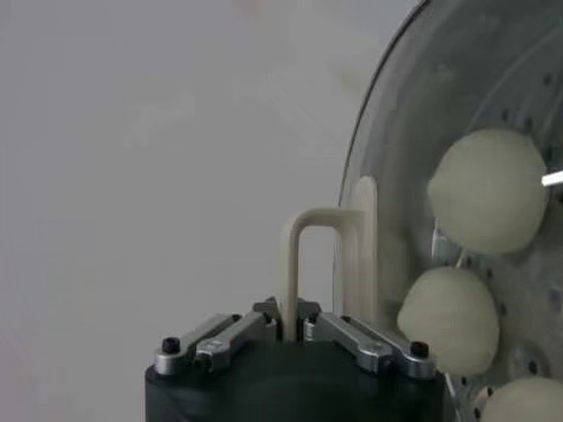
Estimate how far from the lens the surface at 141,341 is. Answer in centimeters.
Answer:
It's 48.1 centimeters away.
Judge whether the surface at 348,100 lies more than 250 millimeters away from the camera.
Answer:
yep
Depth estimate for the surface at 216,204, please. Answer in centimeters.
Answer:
Around 52.0 centimeters.
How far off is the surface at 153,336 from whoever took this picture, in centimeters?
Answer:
It's roughly 48.3 centimeters from the lens.
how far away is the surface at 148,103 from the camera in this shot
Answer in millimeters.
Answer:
I'd estimate 545 millimeters.
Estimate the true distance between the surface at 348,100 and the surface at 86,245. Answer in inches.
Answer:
I'd say 16.7 inches.
